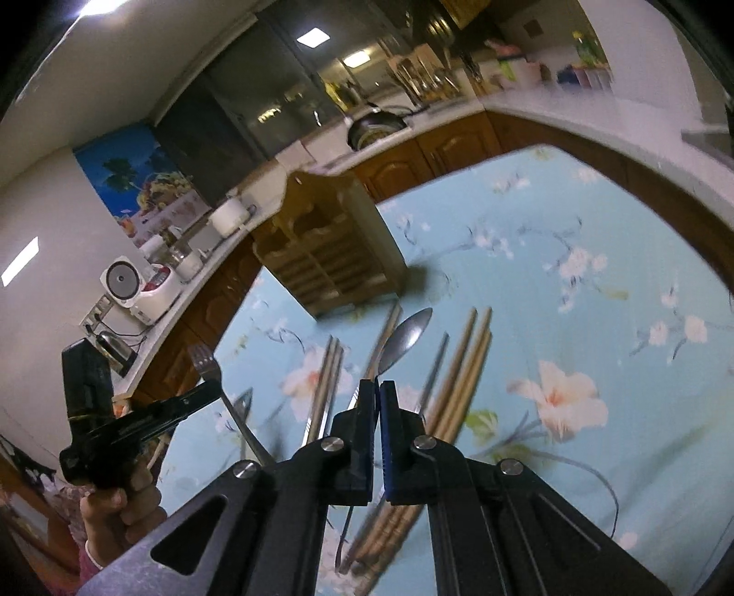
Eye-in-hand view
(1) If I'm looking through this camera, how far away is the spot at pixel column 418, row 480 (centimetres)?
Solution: around 6.8 centimetres
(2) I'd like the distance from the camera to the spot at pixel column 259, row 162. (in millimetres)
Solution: around 1835 millimetres
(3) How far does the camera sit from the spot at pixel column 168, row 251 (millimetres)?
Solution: around 1473 millimetres
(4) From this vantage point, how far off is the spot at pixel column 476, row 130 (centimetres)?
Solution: around 100.6 centimetres
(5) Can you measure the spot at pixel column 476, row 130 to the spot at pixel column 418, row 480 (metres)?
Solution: around 1.353 metres
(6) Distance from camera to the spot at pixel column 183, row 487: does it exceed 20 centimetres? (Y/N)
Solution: Y
